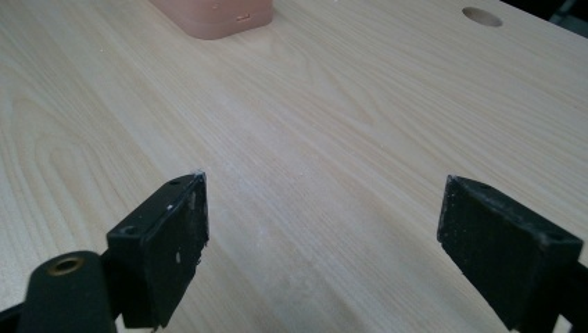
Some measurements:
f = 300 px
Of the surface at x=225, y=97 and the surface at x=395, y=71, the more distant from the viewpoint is the surface at x=395, y=71.
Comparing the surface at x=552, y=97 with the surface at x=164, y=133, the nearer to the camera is the surface at x=164, y=133.
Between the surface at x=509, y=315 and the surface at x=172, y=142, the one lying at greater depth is the surface at x=172, y=142.
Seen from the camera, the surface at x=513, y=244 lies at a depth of 69 mm.
